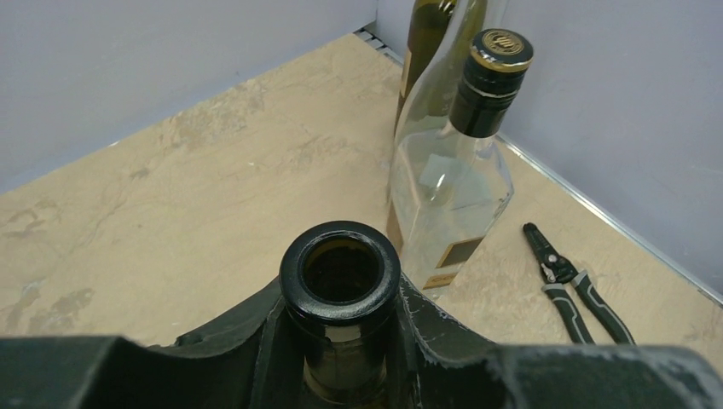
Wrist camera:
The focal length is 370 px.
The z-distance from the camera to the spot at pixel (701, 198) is 401 mm.
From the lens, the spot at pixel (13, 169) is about 429 mm away.
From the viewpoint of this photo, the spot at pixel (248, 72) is 556 mm away.
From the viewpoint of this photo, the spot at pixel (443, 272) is 318 mm away.
